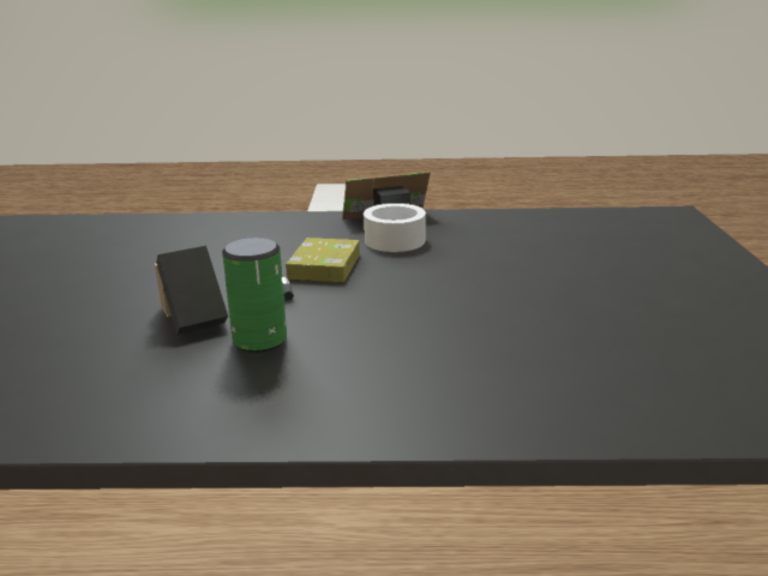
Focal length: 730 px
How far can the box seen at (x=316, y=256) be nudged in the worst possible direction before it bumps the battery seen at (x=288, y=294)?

2.3cm

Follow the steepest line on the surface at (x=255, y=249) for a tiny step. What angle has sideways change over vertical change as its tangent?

89 degrees

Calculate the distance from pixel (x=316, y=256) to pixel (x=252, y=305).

25.6cm

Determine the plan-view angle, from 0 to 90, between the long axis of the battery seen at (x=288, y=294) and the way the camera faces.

14 degrees

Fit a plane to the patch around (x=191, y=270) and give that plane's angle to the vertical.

42 degrees

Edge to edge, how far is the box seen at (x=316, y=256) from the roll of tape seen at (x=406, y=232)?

3.3cm

